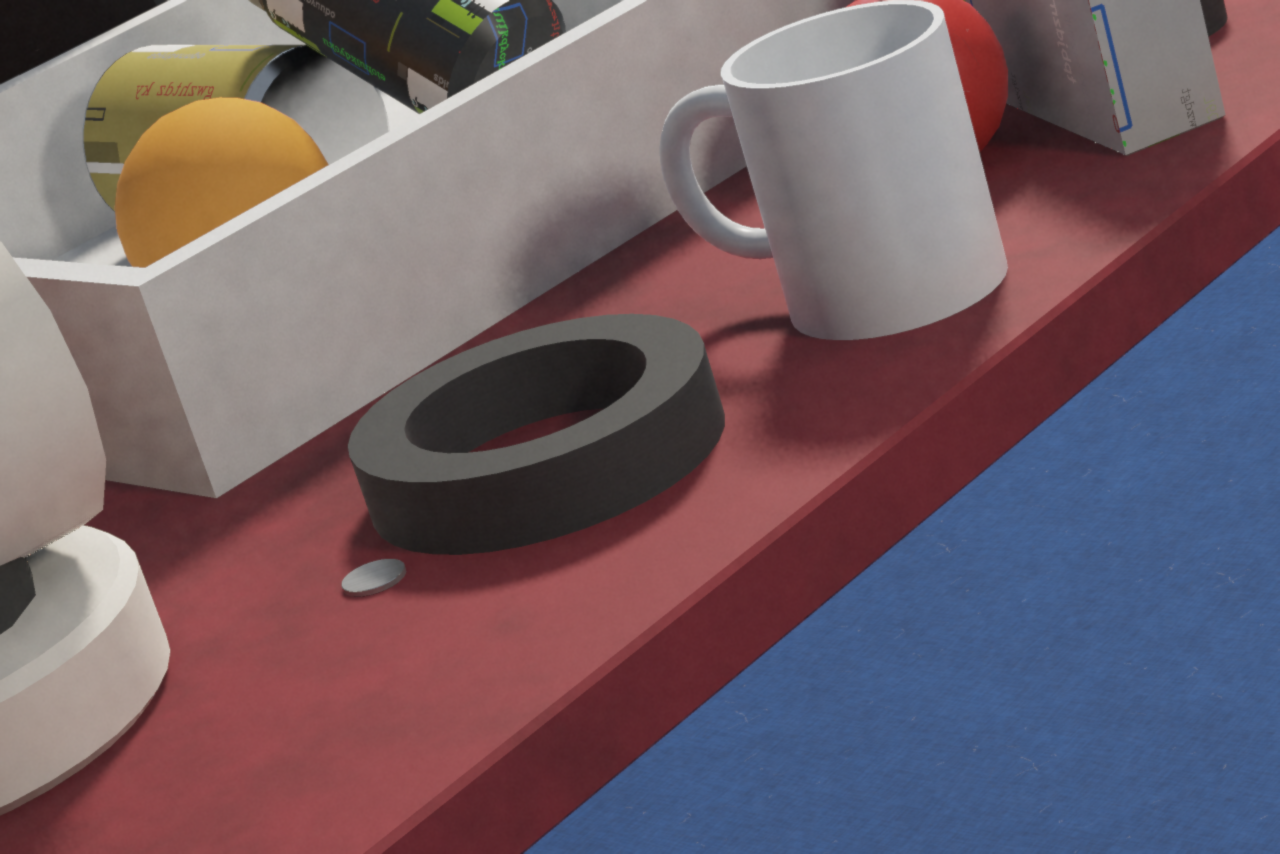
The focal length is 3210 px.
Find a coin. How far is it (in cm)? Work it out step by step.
Pixel: (373, 577)
Opposite edges: (343, 590), (404, 565)
Size in the image = sqrt((404 - 343)^2 + (590 - 565)^2) = 66 px
Real size ≈ 1.9 cm
Depth = focal length * real size / size in the image = 3210 * 1.9 / 66 = 92.4 cm
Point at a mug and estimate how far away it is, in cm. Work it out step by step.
Pixel: (851, 170)
Opposite edges: (785, 26), (865, 338)
Size in the image = sqrt((865 - 785)^2 + (338 - 26)^2) = 322 px
Real size ≈ 10.7 cm
Depth = focal length * real size / size in the image = 3210 * 10.7 / 322 = 106.7 cm
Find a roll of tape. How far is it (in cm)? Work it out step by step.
Pixel: (548, 468)
Opposite edges: (362, 491), (713, 378)
Size in the image = sqrt((713 - 362)^2 + (491 - 378)^2) = 369 px
Real size ≈ 10.9 cm
Depth = focal length * real size / size in the image = 3210 * 10.9 / 369 = 94.8 cm
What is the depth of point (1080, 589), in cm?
246.6
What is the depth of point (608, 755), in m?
0.839
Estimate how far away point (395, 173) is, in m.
1.066
